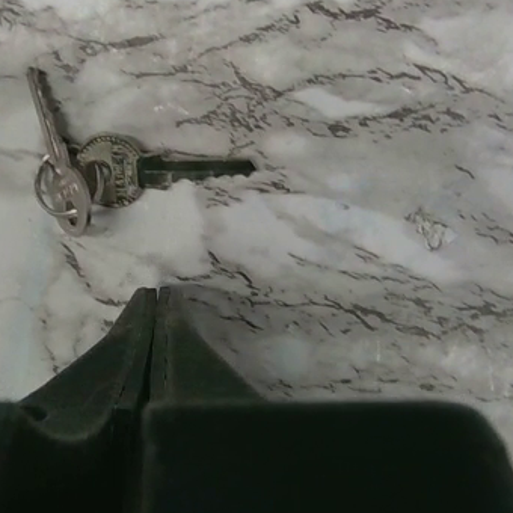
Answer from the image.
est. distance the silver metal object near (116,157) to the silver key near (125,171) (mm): 4
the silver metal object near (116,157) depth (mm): 152
